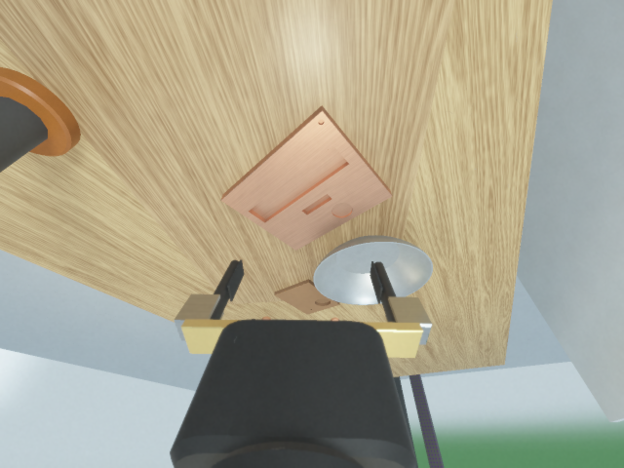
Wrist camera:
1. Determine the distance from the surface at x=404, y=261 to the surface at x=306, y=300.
Roughly 0.25 meters
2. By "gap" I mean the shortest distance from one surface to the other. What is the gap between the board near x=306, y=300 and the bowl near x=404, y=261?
Roughly 0.05 meters
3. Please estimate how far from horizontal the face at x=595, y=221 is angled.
Roughly 90°
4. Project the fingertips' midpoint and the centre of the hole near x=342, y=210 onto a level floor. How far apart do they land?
Roughly 0.11 meters
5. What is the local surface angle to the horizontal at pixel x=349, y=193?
Roughly 0°
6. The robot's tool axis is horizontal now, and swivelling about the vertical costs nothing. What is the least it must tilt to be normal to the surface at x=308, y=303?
Roughly 90°
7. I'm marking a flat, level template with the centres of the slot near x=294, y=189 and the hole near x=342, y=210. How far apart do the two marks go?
Roughly 0.08 meters
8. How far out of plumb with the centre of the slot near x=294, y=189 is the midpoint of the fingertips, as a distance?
Roughly 0.06 meters
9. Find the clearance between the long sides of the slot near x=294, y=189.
Roughly 0.03 meters
